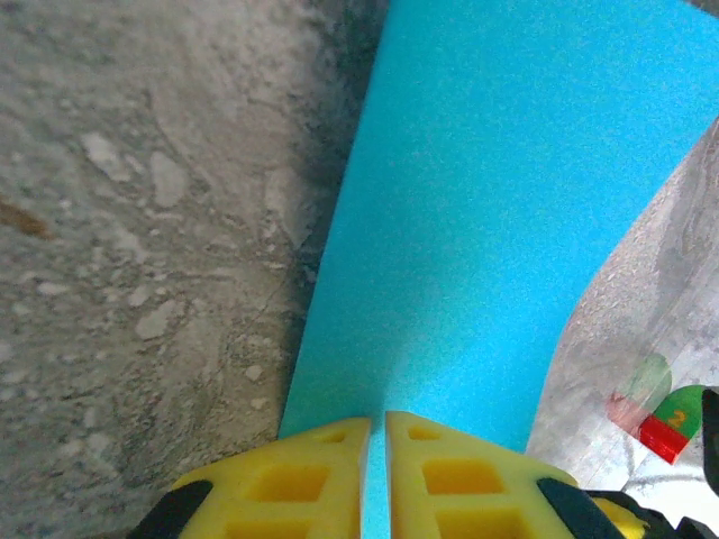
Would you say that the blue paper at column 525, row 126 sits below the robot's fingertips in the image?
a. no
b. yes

a

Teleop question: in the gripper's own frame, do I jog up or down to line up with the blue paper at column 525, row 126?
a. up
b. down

a

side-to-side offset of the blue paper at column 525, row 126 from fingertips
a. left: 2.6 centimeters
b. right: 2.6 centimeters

b

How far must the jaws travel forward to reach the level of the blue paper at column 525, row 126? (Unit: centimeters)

0.9 centimeters

